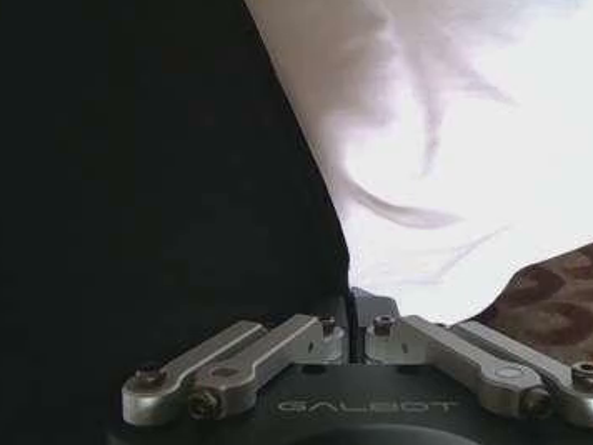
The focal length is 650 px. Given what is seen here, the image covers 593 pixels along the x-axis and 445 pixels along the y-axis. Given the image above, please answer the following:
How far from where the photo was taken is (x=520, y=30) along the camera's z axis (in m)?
0.240

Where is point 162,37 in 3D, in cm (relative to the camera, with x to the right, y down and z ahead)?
(-5.3, -7.3, 25.3)

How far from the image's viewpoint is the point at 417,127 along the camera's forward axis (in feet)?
0.847

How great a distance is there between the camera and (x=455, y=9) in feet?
0.783

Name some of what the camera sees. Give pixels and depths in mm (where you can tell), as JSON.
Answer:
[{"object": "duvet", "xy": [540, 5], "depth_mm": 236}, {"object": "shirt", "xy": [5, 120]}]

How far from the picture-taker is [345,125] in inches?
10.27

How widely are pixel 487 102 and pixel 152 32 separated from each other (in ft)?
0.442

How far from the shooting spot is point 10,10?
0.249m

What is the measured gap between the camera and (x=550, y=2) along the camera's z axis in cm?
23.6

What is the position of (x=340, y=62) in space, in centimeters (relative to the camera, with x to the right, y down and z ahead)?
(1.8, -6.4, 25.5)

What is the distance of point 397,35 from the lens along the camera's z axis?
24.7cm

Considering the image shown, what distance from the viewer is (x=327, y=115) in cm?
26.1
